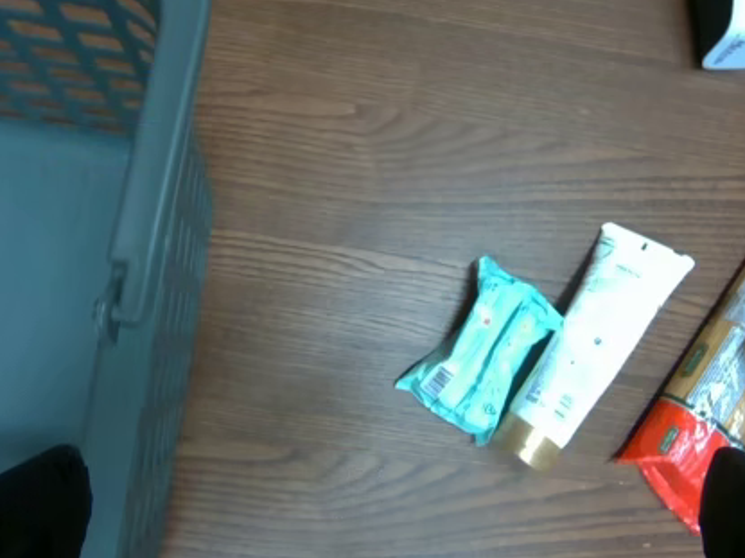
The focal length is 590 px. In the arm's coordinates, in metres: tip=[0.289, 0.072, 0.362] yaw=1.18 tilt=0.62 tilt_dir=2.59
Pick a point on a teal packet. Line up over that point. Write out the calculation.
Teal packet: pixel (458, 381)
Spot straight below the gripper: (330, 385)
Offset right in the picture ~ 0.097 m
Offset up in the picture ~ 0.004 m
Picture right, in the arm's axes = (cos(yaw), sin(yaw)) = (cos(1.18), sin(1.18)) = (0.381, 0.925)
Picture up, in the arm's axes = (-sin(yaw), cos(yaw)) = (-0.925, 0.381)
Move = offset right * picture right + offset up * picture up = 0.097 * (0.381, 0.925) + 0.004 * (-0.925, 0.381) = (0.033, 0.091) m
New position = tip + move = (0.289, 0.072) + (0.033, 0.091) = (0.322, 0.163) m
Distance to move = sqrt(0.033**2 + 0.091**2) = 0.097 m
Lined up already (within 0.02 m)? 0.097 >= 0.02, so no
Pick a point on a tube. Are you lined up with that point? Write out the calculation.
Tube: pixel (638, 270)
Spot straight below the gripper: (330, 385)
Offset right in the picture ~ 0.241 m
Offset up in the picture ~ 0.092 m
Picture right, in the arm's axes = (cos(yaw), sin(yaw)) = (cos(1.18), sin(1.18)) = (0.381, 0.925)
Picture up, in the arm's axes = (-sin(yaw), cos(yaw)) = (-0.925, 0.381)
Move = offset right * picture right + offset up * picture up = 0.241 * (0.381, 0.925) + 0.092 * (-0.925, 0.381) = (0.007, 0.258) m
New position = tip + move = (0.289, 0.072) + (0.007, 0.258) = (0.296, 0.330) m
Distance to move = sqrt(0.007**2 + 0.258**2) = 0.258 m
Lined up (within 0.02 m)? 0.258 >= 0.02, so no
